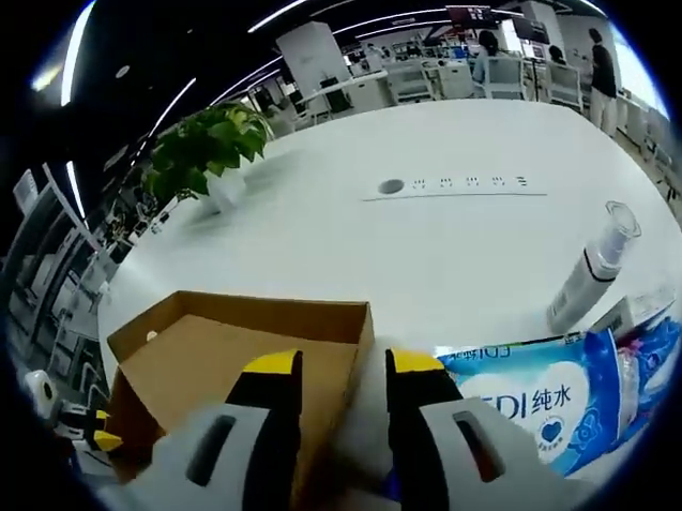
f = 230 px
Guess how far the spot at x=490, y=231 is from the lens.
The camera is 22.1 centimeters from the spot at x=490, y=231.
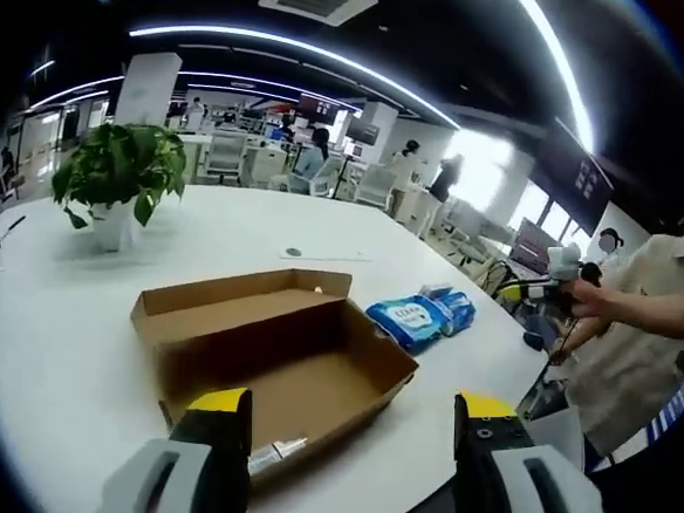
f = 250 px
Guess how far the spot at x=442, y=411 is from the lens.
The camera is 32.1 centimeters from the spot at x=442, y=411.
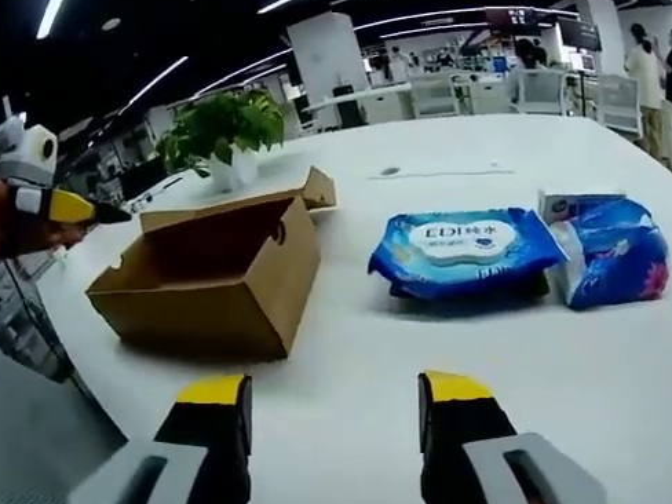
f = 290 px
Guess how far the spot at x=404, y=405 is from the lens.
The camera is 18.5 centimeters from the spot at x=404, y=405.
